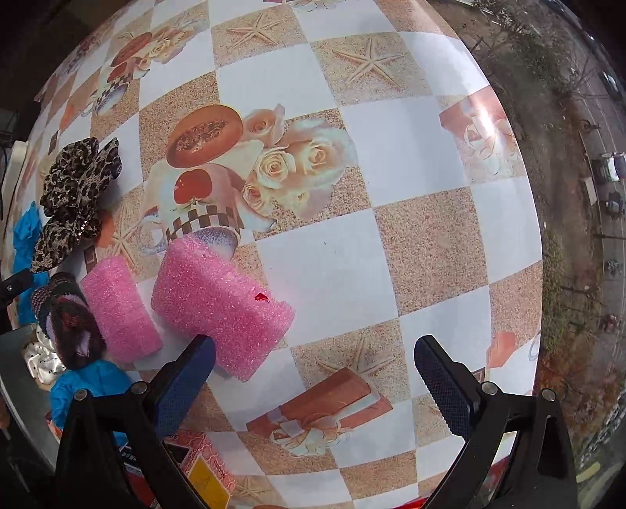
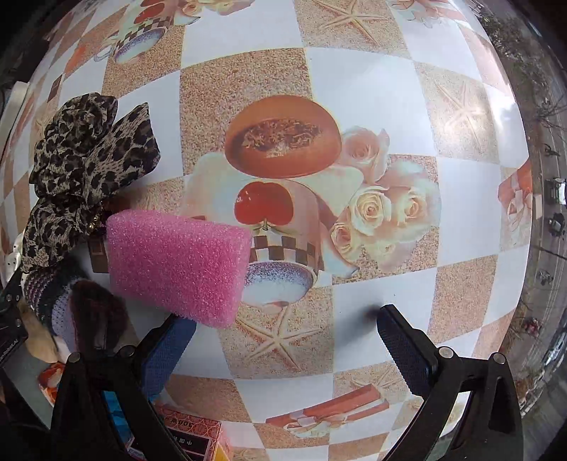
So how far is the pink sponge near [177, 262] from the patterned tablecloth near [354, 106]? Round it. 4 inches
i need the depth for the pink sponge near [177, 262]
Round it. That's 3 inches.
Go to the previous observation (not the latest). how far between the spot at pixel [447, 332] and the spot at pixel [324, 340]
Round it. 4 inches or so.
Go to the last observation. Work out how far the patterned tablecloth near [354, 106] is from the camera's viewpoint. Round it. Close to 3 inches.
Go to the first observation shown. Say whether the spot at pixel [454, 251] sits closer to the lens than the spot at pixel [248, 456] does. yep
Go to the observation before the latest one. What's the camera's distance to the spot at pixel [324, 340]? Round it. The spot at pixel [324, 340] sits about 6 inches away.
